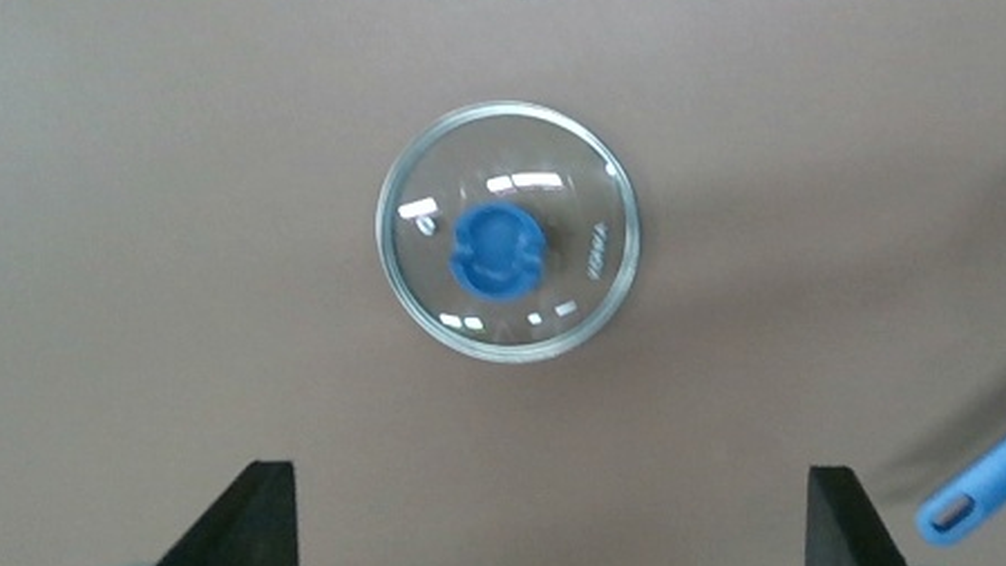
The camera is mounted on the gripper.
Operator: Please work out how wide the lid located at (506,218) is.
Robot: 172 mm.
